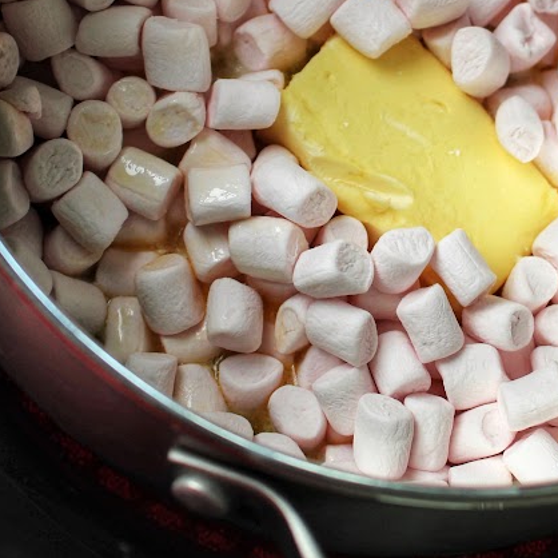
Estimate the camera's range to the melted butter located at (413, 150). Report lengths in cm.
34.4 centimeters
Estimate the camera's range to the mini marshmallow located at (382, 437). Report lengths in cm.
31.1 centimeters
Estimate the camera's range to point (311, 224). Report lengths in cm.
33.1 centimeters
